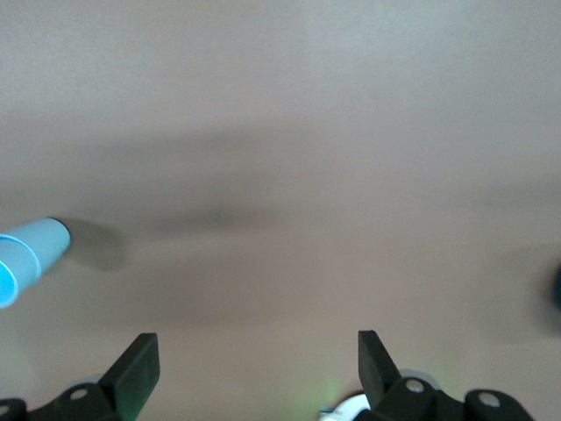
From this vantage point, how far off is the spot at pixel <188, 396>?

That's 23.9 inches.

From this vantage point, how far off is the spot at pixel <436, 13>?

That's 14.8 inches.

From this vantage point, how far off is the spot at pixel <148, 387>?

That's 5.5 inches.

